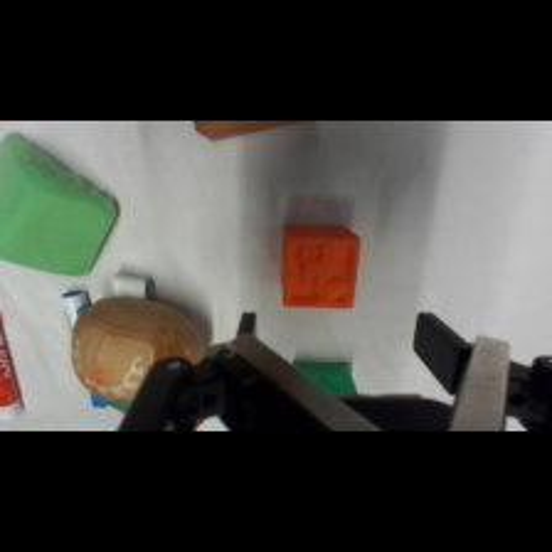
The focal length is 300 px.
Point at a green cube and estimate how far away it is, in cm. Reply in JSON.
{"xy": [52, 220], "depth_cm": 22.0}
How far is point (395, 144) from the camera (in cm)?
23.6
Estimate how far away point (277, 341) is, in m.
0.29
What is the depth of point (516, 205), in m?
0.25
